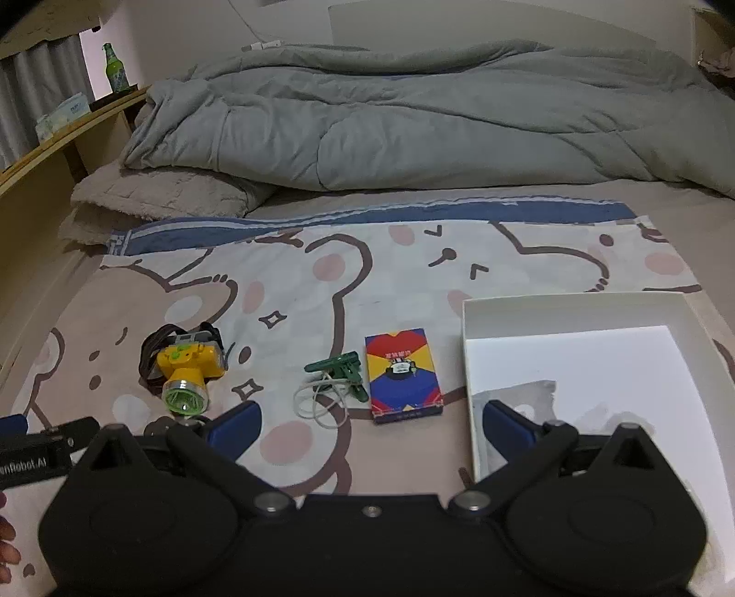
Give the depth of the point at (415, 119) relative to the camera.
1) 13.6 centimeters 2) 55.6 centimeters 3) 27.4 centimeters
2

What distance separates the point at (528, 97) from the camera?
1) 19.2 centimeters 2) 86.4 centimeters 3) 31.7 centimeters 4) 52.3 centimeters
4

Estimate the camera's range to the point at (549, 349).
1) 30.4 centimeters 2) 16.3 centimeters 3) 56.9 centimeters
1

